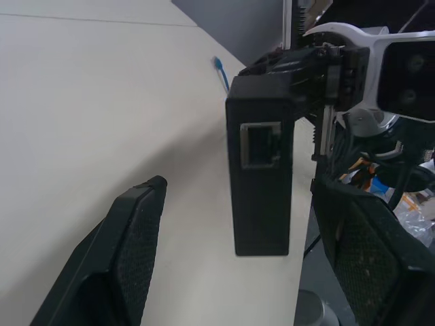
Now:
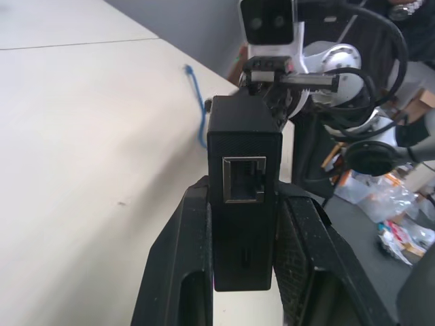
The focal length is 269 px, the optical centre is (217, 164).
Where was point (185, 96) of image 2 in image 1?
[214, 90]
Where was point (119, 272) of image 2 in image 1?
hidden
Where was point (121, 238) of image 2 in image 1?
hidden
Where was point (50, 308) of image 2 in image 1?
hidden
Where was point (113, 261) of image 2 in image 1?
hidden
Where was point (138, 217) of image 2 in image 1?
hidden
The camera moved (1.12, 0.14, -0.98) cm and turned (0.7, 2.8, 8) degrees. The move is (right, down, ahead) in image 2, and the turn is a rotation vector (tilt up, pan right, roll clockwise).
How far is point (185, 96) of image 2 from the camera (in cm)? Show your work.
In image 1: (214, 90)
Lens distortion: small
Without the rotation = (214, 90) rotated by (-0.7, -2.8, -8) degrees = (191, 95)
Parallax in x = 191 − 185 = 6 px, too small to triangulate
Estimated depth ≈ 45.6 cm
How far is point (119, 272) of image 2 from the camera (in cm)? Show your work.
In image 1: hidden, so can't triangulate
Estimated depth ≈ 18.2 cm
